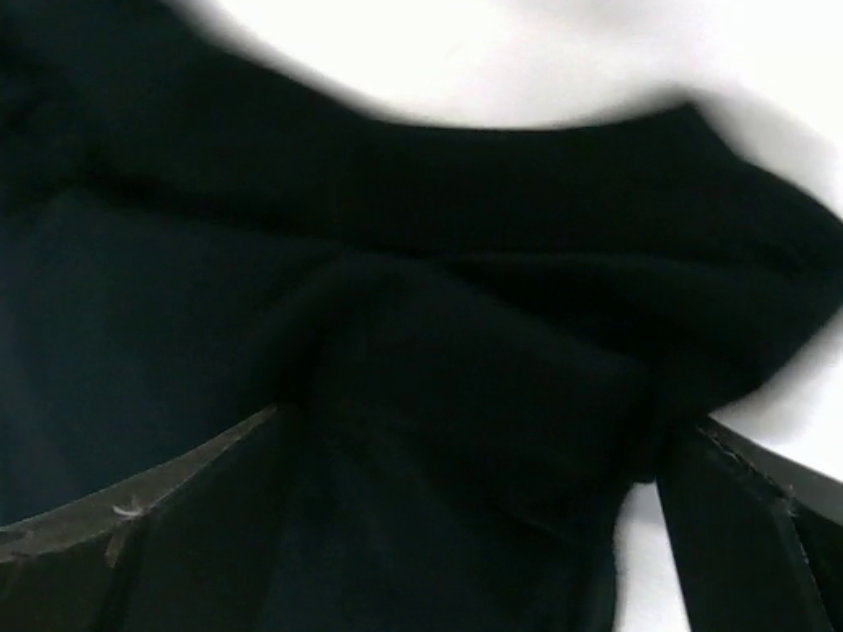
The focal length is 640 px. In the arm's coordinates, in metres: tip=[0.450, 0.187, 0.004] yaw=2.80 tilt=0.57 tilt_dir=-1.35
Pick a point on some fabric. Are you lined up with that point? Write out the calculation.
Fabric: pixel (491, 314)
Going straight down, the gripper lands at: (477, 400)
Gap right in the image ≈ 0.002 m
Gap up in the image ≈ 0.020 m
Image right, in the arm's axes = (cos(yaw), sin(yaw)) = (cos(2.80), sin(2.80)) = (-0.942, 0.335)
Image up, in the arm's axes = (-sin(yaw), cos(yaw)) = (-0.335, -0.942)
Move = gap right × image right + gap up × image up = 0.002 × (-0.942, 0.335) + 0.020 × (-0.335, -0.942) = (-0.009, -0.018) m
Target = tip + move = (0.450, 0.187) + (-0.009, -0.018) = (0.441, 0.169) m
Distance to move = √((-0.009)² + (-0.018)²) = 0.02012 m
Lined up (within 0.02 m)? 0.02012 ≥ 0.02, so no
